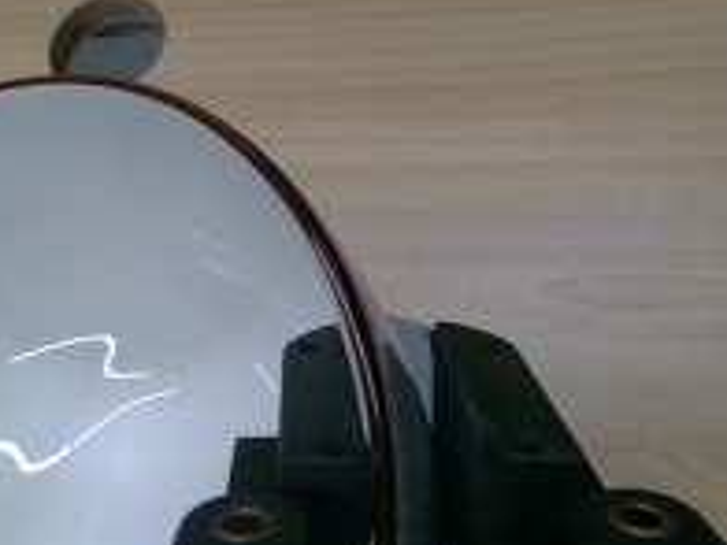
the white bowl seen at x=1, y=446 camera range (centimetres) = 17.1
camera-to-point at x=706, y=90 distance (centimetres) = 29.8
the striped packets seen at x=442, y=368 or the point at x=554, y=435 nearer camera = Not visible
